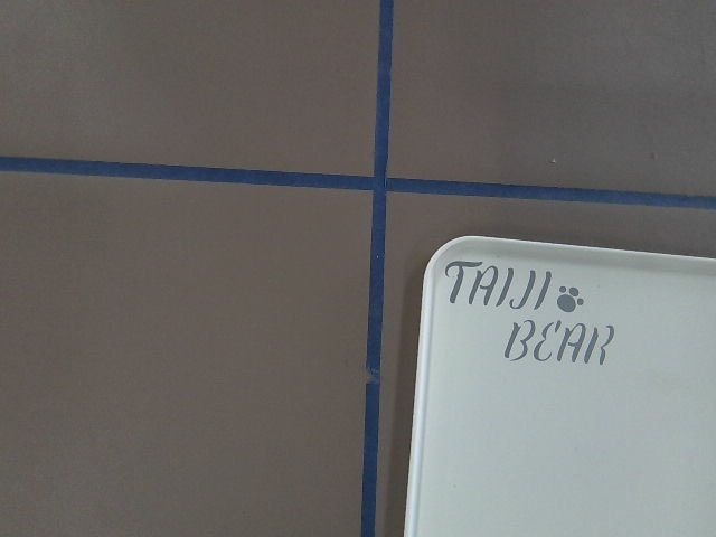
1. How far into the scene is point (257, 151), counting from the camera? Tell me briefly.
Somewhere near 0.364 meters.
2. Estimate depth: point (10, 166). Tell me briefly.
About 0.350 meters.
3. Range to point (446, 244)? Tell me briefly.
About 0.364 meters from the camera.
